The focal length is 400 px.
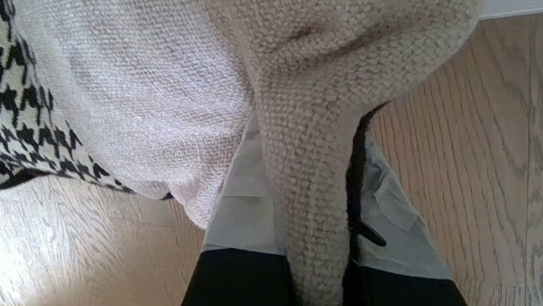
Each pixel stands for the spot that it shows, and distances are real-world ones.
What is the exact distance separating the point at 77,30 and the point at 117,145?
0.047 m

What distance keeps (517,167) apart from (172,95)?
0.896ft

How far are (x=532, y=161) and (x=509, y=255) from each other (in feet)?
0.274

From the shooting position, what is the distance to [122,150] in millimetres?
158

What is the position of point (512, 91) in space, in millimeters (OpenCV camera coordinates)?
(168, -43, 278)

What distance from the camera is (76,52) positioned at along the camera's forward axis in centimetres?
13.4

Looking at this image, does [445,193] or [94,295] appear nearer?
[445,193]

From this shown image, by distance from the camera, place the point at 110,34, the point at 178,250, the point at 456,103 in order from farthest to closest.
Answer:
the point at 178,250 > the point at 456,103 > the point at 110,34

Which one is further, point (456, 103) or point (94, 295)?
point (94, 295)

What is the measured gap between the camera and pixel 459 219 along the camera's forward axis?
335 millimetres

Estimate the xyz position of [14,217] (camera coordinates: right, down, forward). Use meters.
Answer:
(-0.486, 0.122, 0.753)

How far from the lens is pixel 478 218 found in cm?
32.6

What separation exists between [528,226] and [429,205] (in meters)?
0.072

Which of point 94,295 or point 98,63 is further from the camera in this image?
point 94,295

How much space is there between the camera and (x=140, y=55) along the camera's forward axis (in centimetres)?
12.1

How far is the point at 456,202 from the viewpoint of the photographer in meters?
0.331

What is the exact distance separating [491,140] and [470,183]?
0.129 ft

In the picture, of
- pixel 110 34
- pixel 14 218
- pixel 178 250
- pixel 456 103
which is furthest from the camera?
pixel 14 218

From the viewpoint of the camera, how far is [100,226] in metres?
0.603

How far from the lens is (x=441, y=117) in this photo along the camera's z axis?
31.3 centimetres

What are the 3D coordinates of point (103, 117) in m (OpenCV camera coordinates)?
(-0.063, -0.013, 0.148)

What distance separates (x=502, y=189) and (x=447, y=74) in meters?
0.097

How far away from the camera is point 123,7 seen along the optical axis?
0.372 ft
